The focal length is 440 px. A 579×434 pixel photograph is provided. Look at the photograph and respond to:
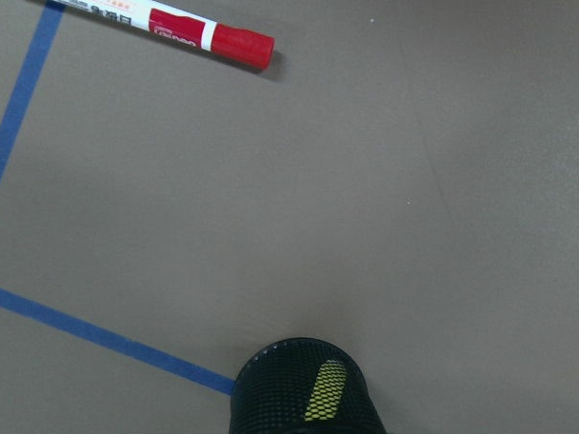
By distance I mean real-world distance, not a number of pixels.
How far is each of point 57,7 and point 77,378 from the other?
0.206 metres

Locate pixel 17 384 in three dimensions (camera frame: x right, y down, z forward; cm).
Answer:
(-15.7, 9.7, 25.3)

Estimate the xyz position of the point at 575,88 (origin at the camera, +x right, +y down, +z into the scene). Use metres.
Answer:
(0.166, -0.075, 0.254)

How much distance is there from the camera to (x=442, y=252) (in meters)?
0.259

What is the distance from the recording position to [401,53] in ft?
0.807

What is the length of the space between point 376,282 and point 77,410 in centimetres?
19.1

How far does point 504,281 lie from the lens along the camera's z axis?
0.263 metres

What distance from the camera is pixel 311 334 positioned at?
260 millimetres

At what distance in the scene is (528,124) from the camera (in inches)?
10.01

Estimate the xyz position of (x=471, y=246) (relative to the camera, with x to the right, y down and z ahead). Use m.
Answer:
(0.108, 0.017, 0.260)

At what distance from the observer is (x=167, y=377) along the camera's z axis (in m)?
0.258

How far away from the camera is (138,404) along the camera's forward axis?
25.9 cm

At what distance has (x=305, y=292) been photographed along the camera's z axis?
25.7cm

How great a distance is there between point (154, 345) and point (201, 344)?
0.088 ft

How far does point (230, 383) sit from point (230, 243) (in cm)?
8.4

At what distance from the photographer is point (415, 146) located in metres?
0.252

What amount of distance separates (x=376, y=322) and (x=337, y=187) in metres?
0.084

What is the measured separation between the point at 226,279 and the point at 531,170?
19.0 centimetres

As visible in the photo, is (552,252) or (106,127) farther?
(552,252)

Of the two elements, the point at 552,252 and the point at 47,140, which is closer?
the point at 47,140
